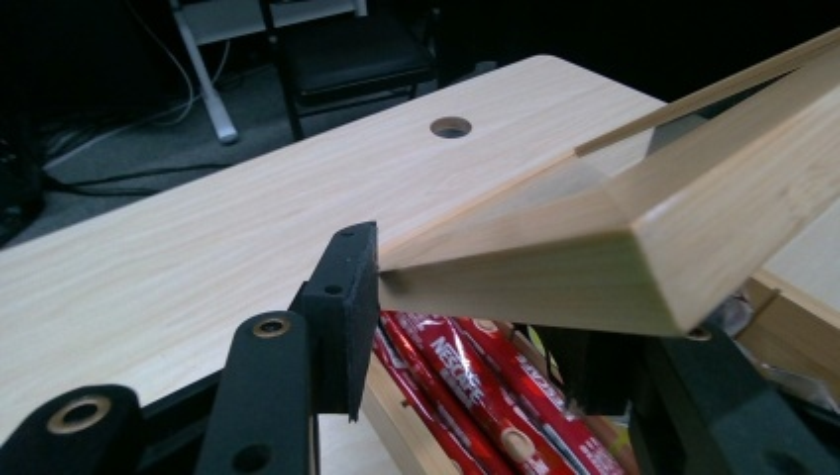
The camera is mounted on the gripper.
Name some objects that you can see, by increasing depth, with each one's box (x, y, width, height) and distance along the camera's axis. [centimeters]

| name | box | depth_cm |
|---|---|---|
| red coffee stick packet | [454, 317, 170, 158] | 20.6 |
| red coffee stick packet | [380, 313, 135, 162] | 20.7 |
| red coffee stick packet | [388, 313, 187, 162] | 22.4 |
| red coffee stick packet | [372, 329, 117, 146] | 23.5 |
| white desk | [0, 57, 660, 418] | 35.1 |
| black chair | [260, 0, 176, 141] | 117.2 |

